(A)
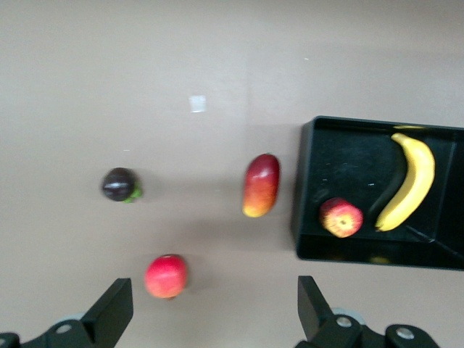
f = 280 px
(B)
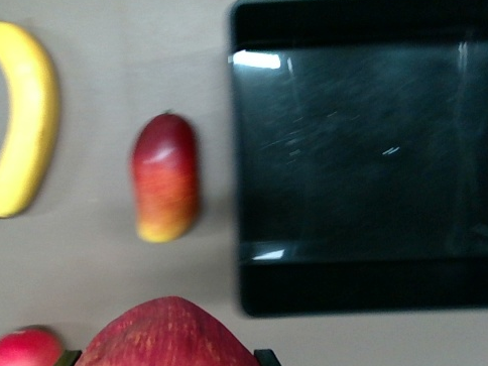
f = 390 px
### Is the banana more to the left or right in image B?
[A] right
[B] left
[B]

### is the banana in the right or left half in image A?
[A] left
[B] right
[B]

